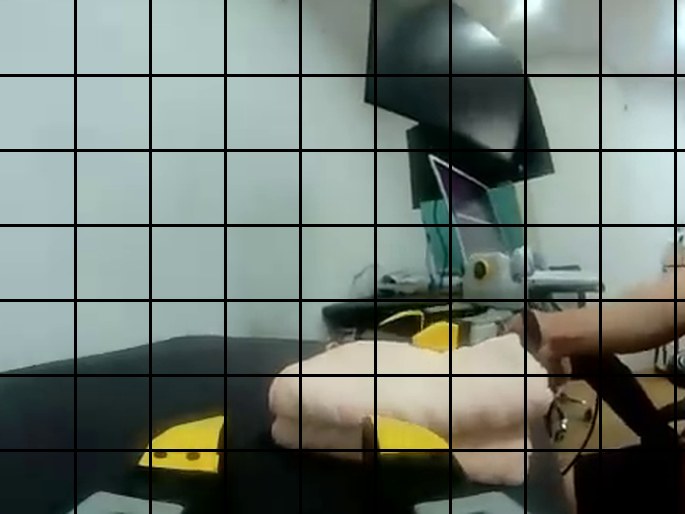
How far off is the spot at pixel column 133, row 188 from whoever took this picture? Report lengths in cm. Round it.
about 60 cm

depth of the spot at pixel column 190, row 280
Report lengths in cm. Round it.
about 74 cm

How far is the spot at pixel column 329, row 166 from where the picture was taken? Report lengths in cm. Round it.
about 145 cm

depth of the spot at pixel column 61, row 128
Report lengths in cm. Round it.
about 43 cm

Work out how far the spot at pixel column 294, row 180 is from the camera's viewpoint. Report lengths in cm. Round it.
about 118 cm

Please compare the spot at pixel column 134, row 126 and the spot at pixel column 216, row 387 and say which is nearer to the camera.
the spot at pixel column 216, row 387

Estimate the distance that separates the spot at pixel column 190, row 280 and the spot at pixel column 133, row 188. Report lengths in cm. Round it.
about 26 cm

